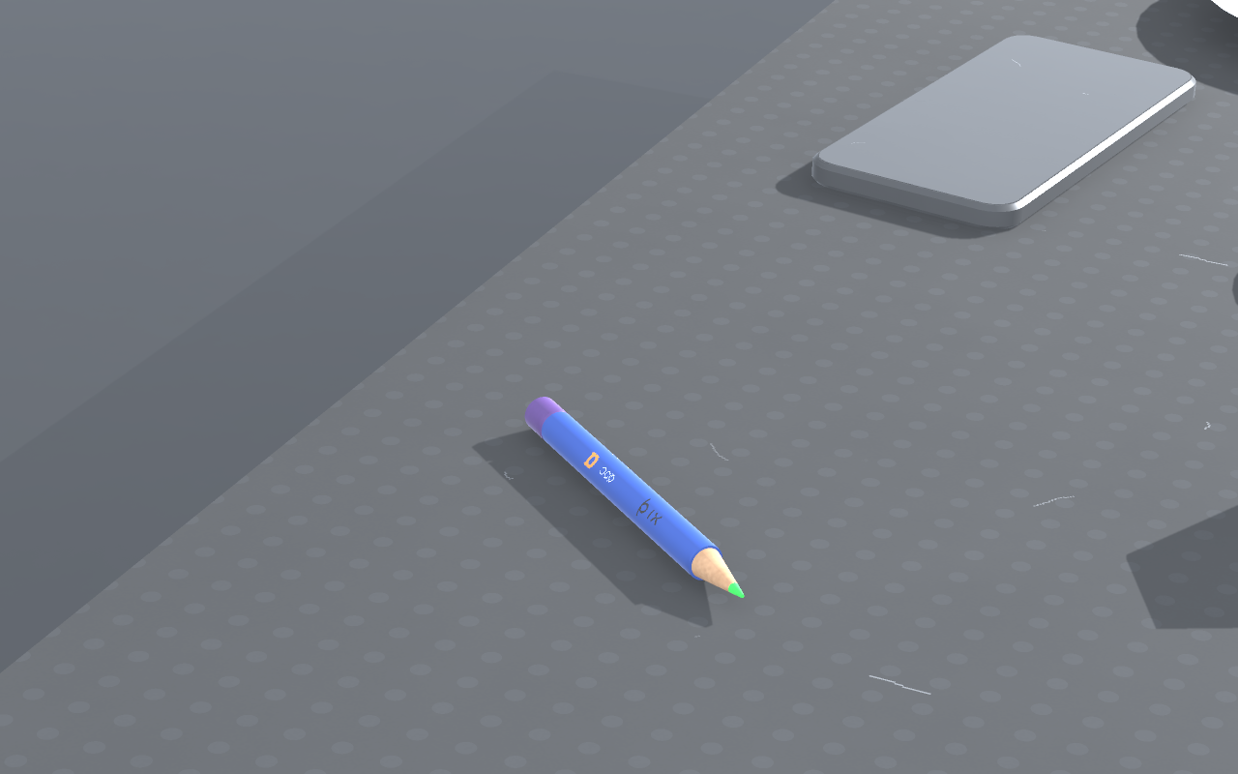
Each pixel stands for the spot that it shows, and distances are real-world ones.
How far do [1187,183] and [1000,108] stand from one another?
69mm

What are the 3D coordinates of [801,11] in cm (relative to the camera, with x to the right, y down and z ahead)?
(23.7, -48.8, 387.7)

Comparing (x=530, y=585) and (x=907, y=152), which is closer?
(x=530, y=585)

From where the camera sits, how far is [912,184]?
3.020 feet

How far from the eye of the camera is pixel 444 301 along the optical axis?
3047mm

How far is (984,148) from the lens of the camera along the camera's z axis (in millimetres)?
949

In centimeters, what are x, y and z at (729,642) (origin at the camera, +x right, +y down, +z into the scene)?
(2.6, 5.9, 69.0)

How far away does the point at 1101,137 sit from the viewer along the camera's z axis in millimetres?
959

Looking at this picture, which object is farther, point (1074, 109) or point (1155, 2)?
point (1155, 2)

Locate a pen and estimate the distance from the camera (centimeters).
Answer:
(631, 494), 73.7 centimeters

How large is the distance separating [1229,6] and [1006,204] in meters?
0.194

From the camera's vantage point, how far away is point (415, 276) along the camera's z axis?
3.101 metres

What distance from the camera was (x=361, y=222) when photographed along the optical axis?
3.225 m

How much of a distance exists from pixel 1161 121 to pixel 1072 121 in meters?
0.038

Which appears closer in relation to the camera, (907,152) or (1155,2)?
(907,152)

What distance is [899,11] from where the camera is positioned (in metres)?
1.091

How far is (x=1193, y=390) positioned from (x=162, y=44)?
3014 mm

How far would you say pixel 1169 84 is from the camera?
100.5cm
